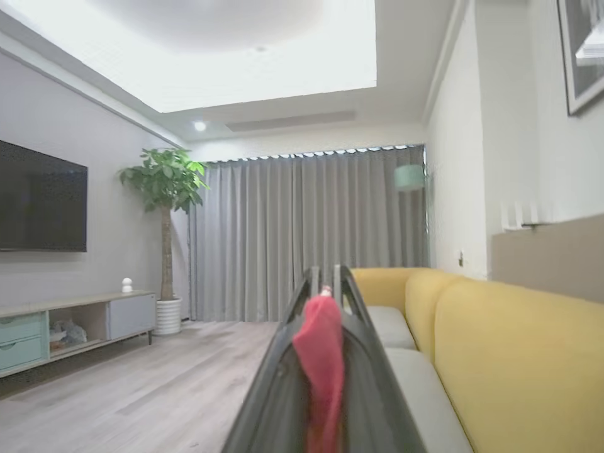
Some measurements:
**Is the potted plant at (163, 188) less than 6 meters away from where the picture was taken? Return JSON.**
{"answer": true}

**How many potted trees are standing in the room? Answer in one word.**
One

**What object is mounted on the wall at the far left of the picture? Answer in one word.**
Television

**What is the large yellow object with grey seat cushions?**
It is a sofa.

